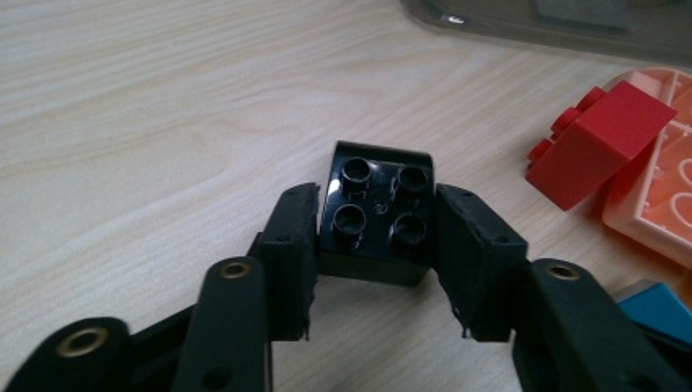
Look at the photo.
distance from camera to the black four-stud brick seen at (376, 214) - 0.095 metres
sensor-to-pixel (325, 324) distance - 0.105 metres
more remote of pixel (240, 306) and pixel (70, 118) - Pixel (70, 118)
